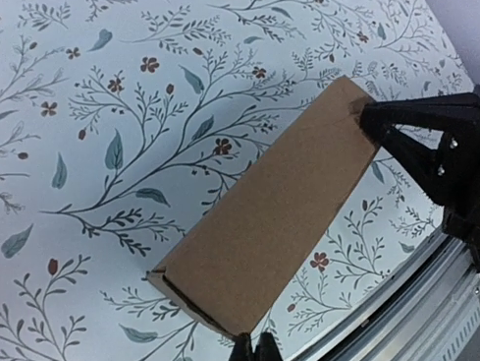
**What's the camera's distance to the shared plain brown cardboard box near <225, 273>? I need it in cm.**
15.8 centimetres

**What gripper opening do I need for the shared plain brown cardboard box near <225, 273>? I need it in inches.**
2.1 inches

